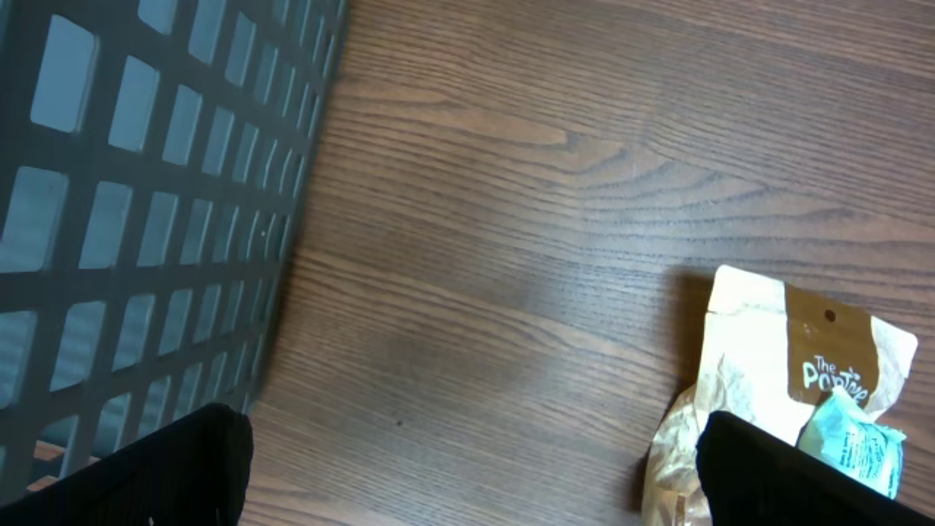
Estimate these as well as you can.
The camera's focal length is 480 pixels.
Seen from the wrist camera, the cream packet at column 794, row 344 is offset from the fingertips by 18 centimeters to the right.
Seen from the hand camera, aiming at the green packet at column 855, row 444 calls for a shift down.
The horizontal offset in the image from the tool tip to the green packet at column 855, row 444 is 19 centimeters to the right.
Along the camera's viewing axis, the green packet at column 855, row 444 is 24 centimeters out.
The gripper's remaining advance to be level with the cream packet at column 794, row 344 is 14 centimeters.
